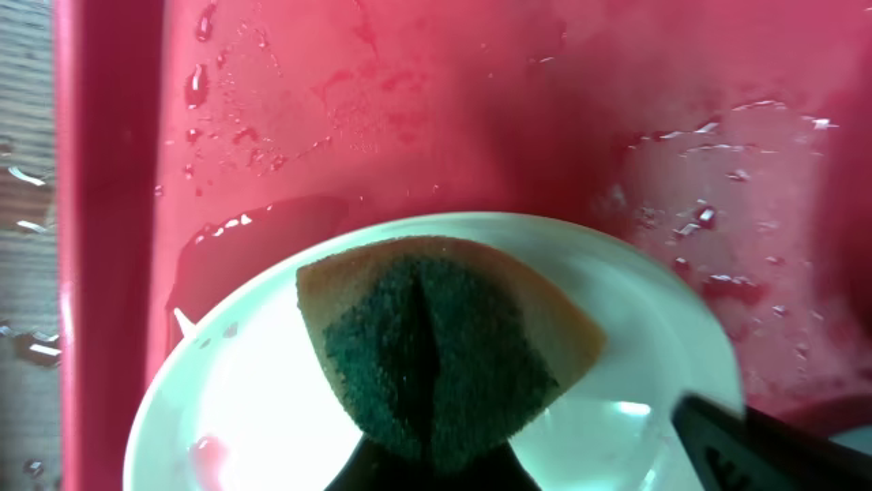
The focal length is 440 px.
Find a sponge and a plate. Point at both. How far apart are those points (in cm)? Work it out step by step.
Sponge: pixel (455, 341), depth ≈ 7.1 cm
Plate: pixel (243, 427), depth ≈ 13.6 cm
Offset across the image ≈ 7.5 cm
Depth offset = 13.6 - 7.1 = 6.5 cm
Distance = sqrt(offset across the image^2 + depth offset^2) = sqrt(7.5^2 + 6.5^2) = 9.9 cm
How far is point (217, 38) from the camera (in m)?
0.102
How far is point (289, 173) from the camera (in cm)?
11.5
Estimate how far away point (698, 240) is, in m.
0.141
